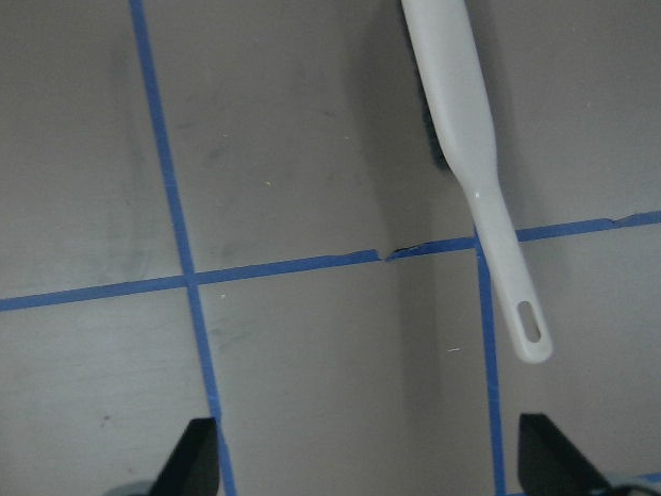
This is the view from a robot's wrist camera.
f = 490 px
- How far does the spot at pixel (109, 205) lie from the point of view of this shot?
- 15.8 in
- What distance is the spot at pixel (640, 340) from the camera at?
- 16.9 in
- What's the distance between the spot at pixel (448, 398) and the spot at pixel (196, 424)?
- 13.3 in
- Which has more distance from the camera: the spot at pixel (448, 398) or the spot at pixel (489, 264)?
- The spot at pixel (448, 398)
